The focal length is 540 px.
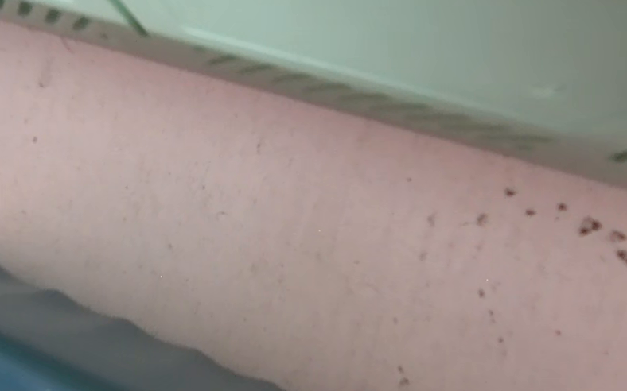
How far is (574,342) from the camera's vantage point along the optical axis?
11.1 cm

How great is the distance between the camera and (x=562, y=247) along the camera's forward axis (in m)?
0.112

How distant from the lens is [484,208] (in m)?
0.112

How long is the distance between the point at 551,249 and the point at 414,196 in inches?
1.04

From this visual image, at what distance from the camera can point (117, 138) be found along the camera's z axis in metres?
0.113

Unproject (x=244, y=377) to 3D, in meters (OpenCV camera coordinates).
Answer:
(-0.015, 0.036, 0.109)

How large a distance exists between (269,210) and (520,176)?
4.9 cm

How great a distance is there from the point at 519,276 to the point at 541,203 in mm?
14

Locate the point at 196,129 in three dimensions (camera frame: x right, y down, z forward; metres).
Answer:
(-0.026, -0.013, 0.113)

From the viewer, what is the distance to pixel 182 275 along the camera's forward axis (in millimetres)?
112

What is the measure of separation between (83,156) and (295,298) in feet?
0.180

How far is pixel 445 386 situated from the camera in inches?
4.36

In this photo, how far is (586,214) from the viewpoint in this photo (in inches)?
4.42

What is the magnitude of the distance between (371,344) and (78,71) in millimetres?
84

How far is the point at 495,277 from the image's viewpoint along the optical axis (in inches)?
4.40

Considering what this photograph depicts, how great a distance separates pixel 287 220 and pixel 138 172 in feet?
0.111

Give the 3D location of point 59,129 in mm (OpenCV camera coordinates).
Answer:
(-58, -14, 113)

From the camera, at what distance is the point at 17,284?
10.8cm
